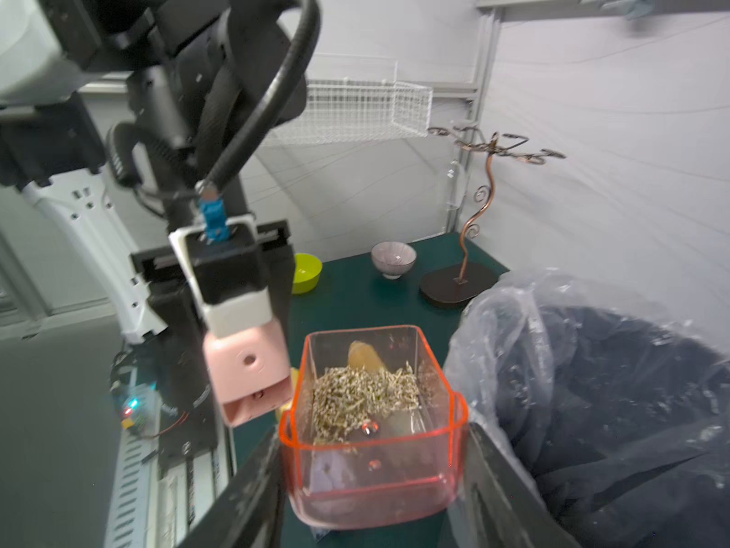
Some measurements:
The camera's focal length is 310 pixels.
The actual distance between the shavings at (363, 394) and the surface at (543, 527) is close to 8.8 cm.
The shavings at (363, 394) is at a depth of 14.1 cm.
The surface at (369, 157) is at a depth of 76.8 cm.
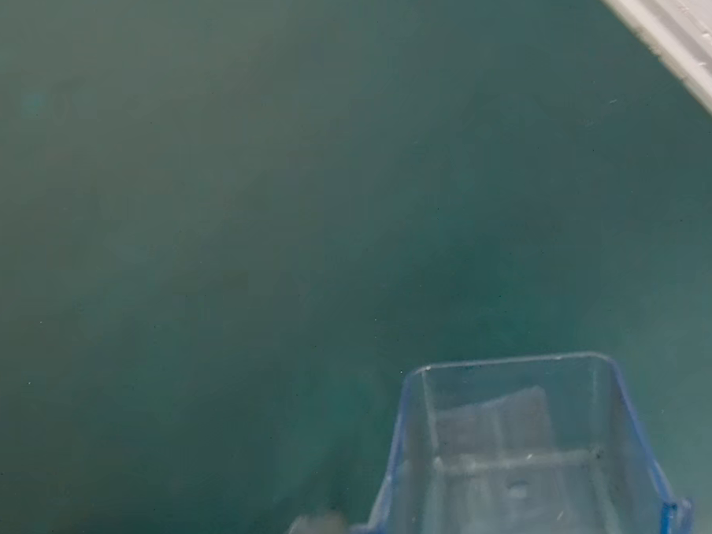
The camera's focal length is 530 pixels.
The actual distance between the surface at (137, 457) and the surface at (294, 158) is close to 16.2 cm.
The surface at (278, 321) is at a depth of 29.9 cm.
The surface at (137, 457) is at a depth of 30.3 cm.
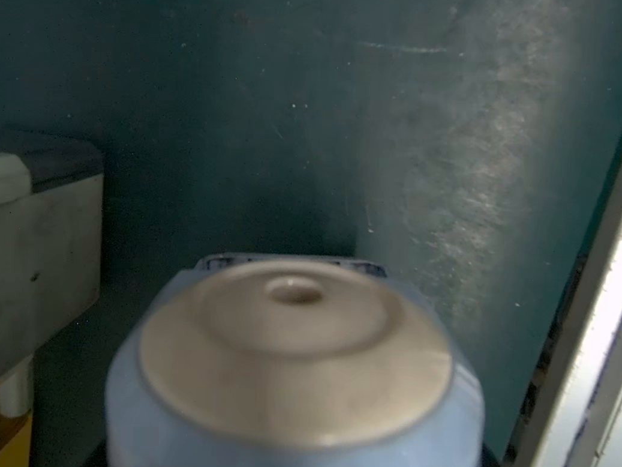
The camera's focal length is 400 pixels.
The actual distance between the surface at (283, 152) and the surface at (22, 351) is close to 9.6 cm.
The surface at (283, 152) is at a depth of 13.8 cm.
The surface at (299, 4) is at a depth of 12.5 cm.
